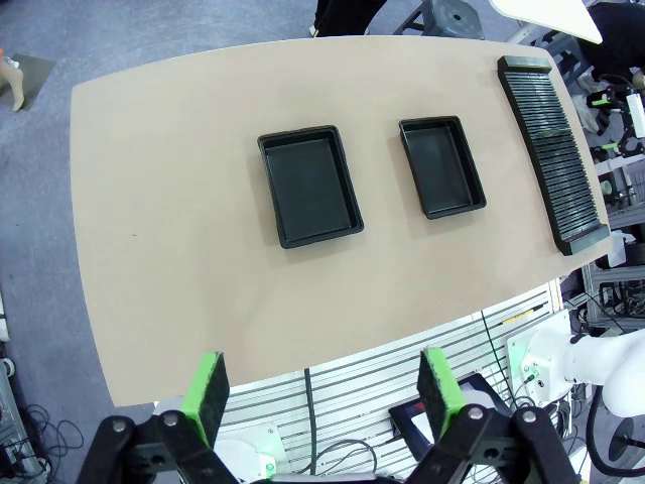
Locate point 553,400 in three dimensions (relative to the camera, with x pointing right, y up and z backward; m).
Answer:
(0.645, -0.431, -0.802)

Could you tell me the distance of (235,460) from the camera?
0.608 m

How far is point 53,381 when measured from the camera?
3.939 feet

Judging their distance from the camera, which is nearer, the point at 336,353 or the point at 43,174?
the point at 336,353

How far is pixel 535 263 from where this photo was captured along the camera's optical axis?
2.272 feet

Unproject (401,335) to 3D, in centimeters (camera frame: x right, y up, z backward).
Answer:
(13.9, -15.6, -61.5)

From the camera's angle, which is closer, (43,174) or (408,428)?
(408,428)

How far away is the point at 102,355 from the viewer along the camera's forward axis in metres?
0.508

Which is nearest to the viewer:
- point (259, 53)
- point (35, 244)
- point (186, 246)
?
point (186, 246)

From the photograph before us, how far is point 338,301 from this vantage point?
59.8 centimetres

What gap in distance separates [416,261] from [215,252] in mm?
348

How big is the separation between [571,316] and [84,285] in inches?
87.07

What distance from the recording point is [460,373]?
0.781 metres

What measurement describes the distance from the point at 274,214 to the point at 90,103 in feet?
1.362

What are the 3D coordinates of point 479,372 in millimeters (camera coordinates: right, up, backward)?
(380, -306, -789)

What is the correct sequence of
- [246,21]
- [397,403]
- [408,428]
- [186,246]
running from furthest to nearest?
1. [246,21]
2. [397,403]
3. [408,428]
4. [186,246]

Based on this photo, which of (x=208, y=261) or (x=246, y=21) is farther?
(x=246, y=21)

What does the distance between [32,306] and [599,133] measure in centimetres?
348.3

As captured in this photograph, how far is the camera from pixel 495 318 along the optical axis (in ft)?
2.645

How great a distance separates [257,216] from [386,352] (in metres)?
0.403

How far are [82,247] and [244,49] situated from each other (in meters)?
0.463

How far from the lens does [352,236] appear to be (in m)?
0.615

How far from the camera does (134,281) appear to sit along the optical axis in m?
0.533
